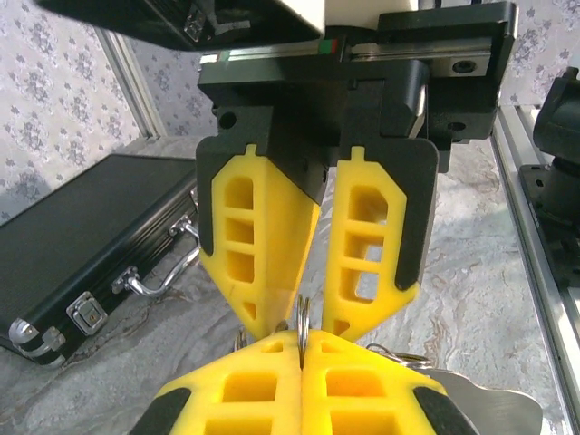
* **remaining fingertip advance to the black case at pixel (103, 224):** 29.1 cm
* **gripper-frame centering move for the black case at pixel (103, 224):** 22.3 cm to the left, 10.9 cm down
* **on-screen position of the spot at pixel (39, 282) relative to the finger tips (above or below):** above
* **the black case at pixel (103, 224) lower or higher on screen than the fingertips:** higher
